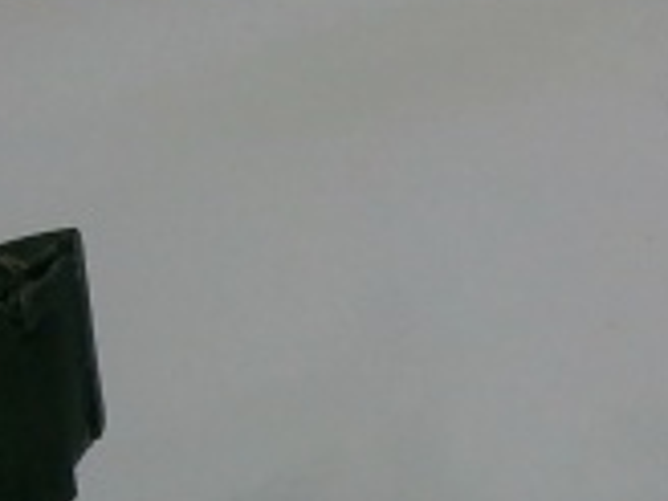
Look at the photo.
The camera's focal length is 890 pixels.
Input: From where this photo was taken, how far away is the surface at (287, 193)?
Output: Estimated at 27 centimeters.
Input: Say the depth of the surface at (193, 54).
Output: About 34 centimeters.
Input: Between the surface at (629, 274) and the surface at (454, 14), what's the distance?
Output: I'd say 16 centimeters.
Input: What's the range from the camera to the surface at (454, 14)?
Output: Depth: 35 centimeters.
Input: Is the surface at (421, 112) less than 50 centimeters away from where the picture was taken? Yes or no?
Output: Yes
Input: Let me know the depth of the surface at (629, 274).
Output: 23 centimeters.
